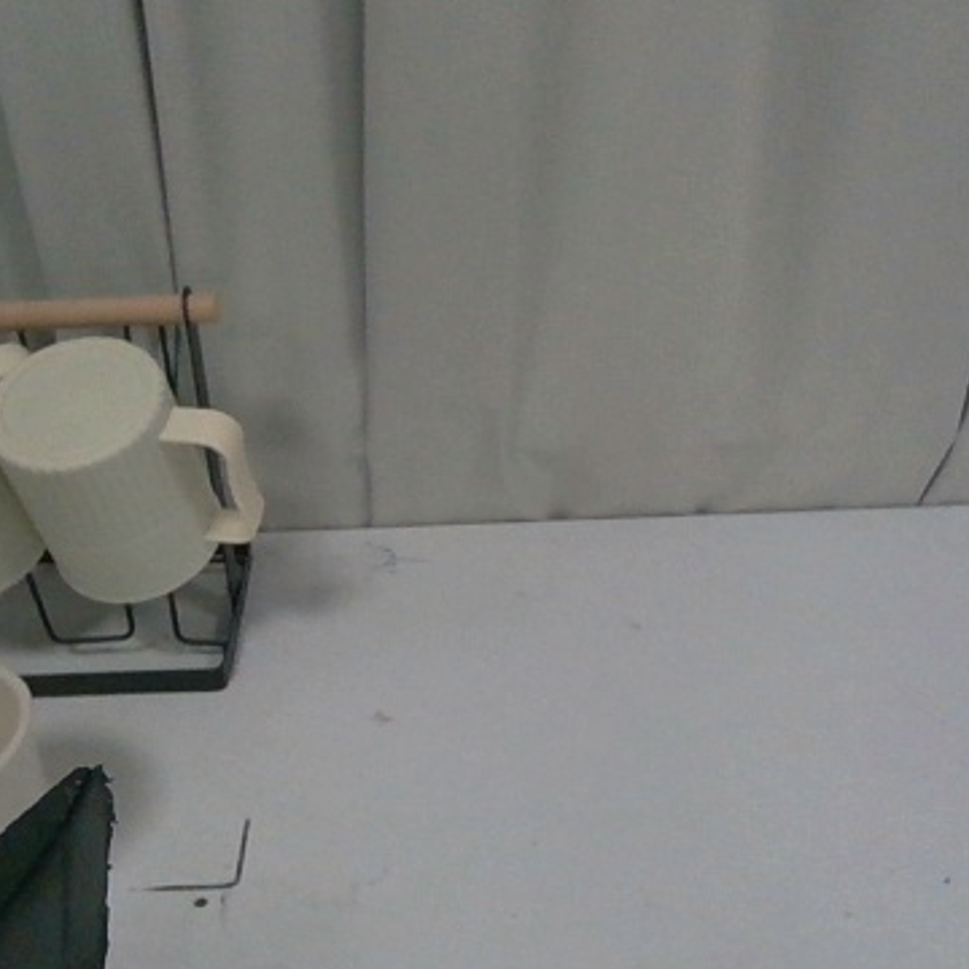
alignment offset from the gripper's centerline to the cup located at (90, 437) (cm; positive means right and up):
[-14.0, -11.1]
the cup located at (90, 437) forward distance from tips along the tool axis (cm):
31.2
